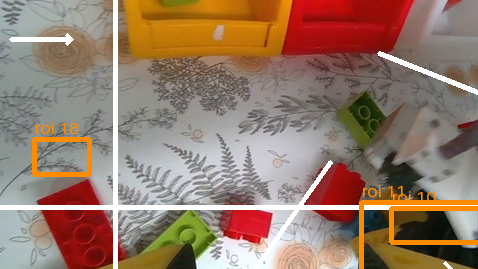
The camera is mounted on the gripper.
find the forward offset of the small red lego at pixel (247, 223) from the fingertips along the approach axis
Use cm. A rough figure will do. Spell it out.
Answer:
twelve centimetres
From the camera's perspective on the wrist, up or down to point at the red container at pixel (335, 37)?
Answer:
up
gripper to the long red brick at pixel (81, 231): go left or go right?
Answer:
left
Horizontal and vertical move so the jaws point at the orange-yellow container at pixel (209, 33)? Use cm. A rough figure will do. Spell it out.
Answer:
left by five centimetres, up by four centimetres
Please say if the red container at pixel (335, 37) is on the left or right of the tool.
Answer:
right
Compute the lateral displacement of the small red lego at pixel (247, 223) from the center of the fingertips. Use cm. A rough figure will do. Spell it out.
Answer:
left by two centimetres
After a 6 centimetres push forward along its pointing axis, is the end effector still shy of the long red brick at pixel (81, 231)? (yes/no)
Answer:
yes
